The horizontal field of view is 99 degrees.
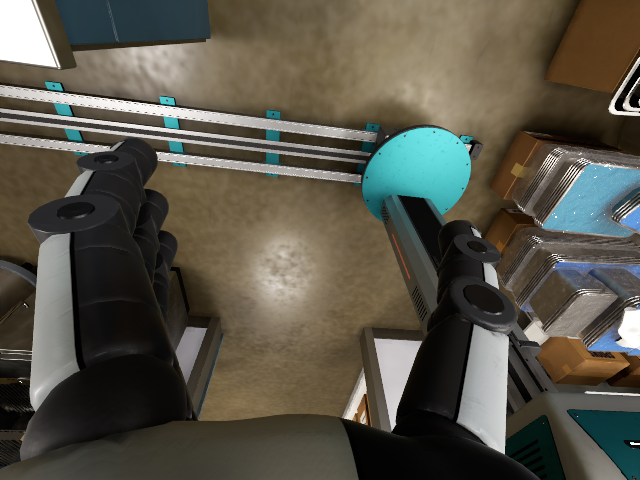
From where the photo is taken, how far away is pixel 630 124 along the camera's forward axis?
3.892ft

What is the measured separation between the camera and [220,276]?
1.756 m

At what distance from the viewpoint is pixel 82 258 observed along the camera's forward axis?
53 mm

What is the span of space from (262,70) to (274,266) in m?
1.047

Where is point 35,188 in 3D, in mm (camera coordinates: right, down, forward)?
(-1425, -258, 1372)

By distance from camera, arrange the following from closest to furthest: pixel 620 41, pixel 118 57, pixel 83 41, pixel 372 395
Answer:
1. pixel 83 41
2. pixel 620 41
3. pixel 118 57
4. pixel 372 395

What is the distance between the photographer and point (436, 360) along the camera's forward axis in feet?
0.237

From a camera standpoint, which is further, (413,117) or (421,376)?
(413,117)

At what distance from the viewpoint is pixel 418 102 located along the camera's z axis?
1.161m

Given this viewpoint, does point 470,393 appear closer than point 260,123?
Yes

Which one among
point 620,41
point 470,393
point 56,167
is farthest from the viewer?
point 56,167

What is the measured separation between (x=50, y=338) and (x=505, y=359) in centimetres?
10.0

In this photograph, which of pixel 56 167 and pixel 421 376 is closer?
pixel 421 376

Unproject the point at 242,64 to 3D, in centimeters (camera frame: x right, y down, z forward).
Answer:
(-30.3, -68.6, 107.1)

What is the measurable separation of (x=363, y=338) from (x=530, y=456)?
71.61 inches

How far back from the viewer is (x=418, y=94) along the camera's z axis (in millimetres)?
1143

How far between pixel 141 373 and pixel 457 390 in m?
0.064

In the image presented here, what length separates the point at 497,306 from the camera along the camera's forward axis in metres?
0.087

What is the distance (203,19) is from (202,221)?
922mm

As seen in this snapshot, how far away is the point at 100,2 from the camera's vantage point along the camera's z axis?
43.9cm

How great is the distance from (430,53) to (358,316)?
5.290 ft

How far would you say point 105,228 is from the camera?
6.3 centimetres

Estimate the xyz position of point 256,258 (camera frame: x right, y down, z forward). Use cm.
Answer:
(-38.7, 11.3, 166.9)
